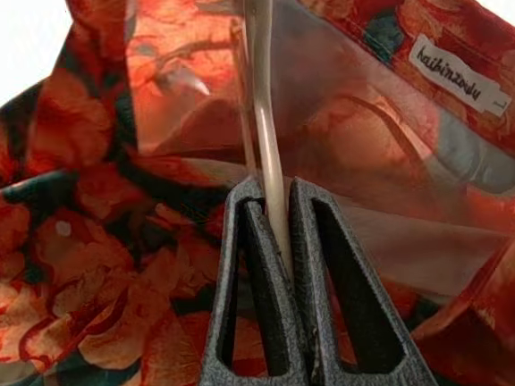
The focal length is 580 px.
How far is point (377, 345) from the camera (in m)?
0.091
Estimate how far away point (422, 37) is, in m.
0.260
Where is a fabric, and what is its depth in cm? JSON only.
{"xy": [69, 228], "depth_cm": 39.8}
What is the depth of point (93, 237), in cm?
38.9
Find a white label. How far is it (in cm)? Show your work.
Pixel: (477, 91)
Opposite edges: (412, 48), (505, 109)
Apparent span = sqrt((505 - 412)**2 + (109 - 48)**2) = 111 px
Physical span ~ 5.4 cm
Distance = focal length * physical span / apparent span = 580 * 5.4 / 111 = 28.2 cm
